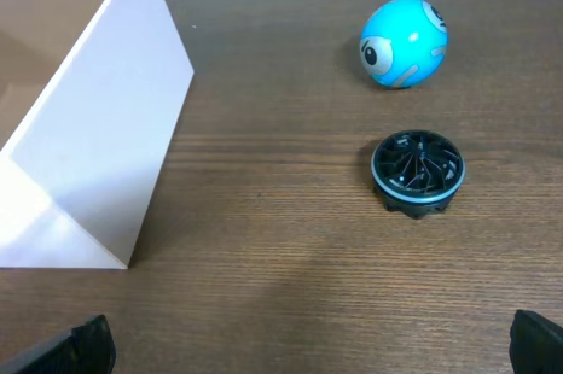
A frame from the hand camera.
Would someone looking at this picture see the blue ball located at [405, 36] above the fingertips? yes
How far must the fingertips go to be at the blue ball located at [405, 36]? approximately 223mm
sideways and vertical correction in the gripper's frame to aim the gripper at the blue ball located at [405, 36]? 67mm to the right / 58mm up
